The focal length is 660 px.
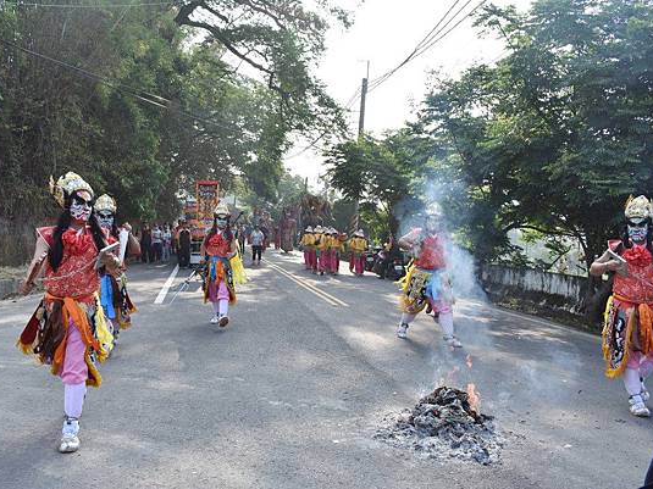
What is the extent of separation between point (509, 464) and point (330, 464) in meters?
1.30

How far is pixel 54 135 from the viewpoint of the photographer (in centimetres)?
1956

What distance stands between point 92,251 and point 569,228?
12.1 metres

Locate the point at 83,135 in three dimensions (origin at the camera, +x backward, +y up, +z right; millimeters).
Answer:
(-21661, 3616, -8087)

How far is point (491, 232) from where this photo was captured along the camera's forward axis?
693 inches

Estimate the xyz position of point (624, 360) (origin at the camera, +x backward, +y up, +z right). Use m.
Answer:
(-6.40, -1.12, 2.87)

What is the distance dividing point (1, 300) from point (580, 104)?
1249cm

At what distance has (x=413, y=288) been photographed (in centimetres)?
968

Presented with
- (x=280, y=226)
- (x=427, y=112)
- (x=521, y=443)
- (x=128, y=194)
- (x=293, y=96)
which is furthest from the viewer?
(x=280, y=226)

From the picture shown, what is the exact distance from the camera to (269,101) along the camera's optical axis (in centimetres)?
3441

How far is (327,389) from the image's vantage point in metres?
6.76

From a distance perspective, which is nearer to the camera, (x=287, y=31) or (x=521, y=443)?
(x=521, y=443)

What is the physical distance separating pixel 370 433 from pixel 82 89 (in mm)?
19476

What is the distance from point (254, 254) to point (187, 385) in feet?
70.9

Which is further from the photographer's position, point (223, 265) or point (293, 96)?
point (293, 96)

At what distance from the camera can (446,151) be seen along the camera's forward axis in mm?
17297

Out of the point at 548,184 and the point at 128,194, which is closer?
the point at 548,184

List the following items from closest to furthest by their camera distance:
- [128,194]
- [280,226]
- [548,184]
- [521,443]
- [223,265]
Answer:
[521,443], [223,265], [548,184], [128,194], [280,226]

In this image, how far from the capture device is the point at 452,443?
506 cm

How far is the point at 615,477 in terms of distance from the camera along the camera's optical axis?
182 inches

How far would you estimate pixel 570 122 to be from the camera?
12470 millimetres

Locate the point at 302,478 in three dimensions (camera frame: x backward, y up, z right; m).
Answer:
(-4.36, -1.56, -0.16)

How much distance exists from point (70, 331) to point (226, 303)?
5.21 metres
